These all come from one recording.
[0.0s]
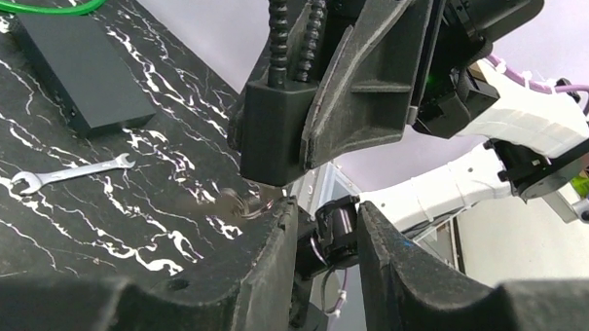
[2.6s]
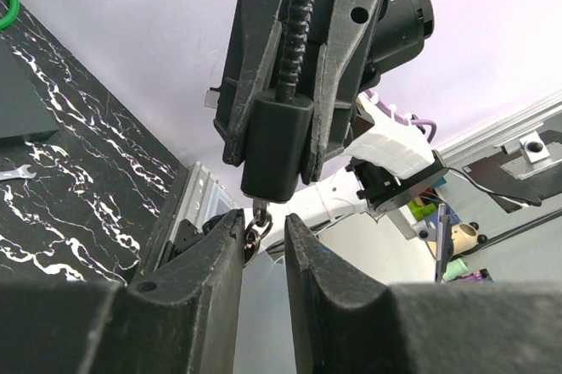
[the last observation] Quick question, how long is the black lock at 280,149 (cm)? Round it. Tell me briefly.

3 centimetres or so.

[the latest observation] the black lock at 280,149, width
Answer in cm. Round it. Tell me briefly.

Just about 2 centimetres.

